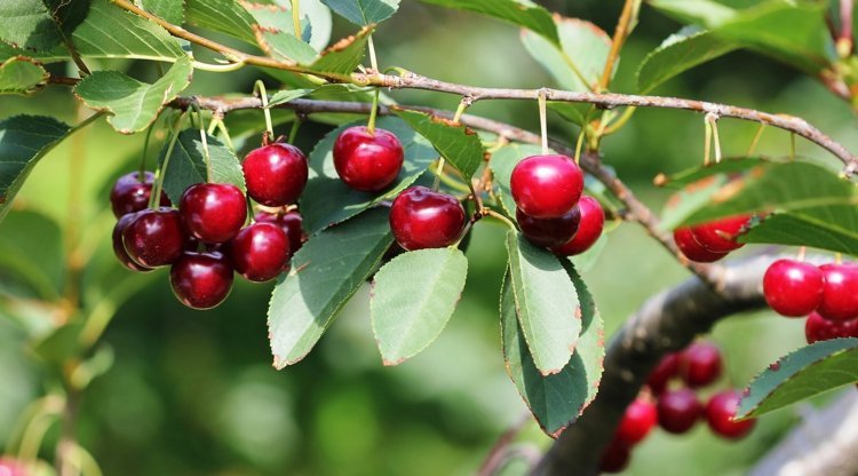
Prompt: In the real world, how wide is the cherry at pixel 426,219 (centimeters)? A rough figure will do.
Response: ~2cm.

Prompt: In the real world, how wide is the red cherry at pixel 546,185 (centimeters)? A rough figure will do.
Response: ~2cm.

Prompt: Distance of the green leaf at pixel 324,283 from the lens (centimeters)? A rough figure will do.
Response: ~41cm.

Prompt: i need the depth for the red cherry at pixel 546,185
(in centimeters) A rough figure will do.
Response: ~39cm.

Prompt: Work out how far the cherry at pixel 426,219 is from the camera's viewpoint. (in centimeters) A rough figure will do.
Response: ~40cm.

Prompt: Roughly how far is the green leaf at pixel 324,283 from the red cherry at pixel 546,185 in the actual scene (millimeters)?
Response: ~66mm.

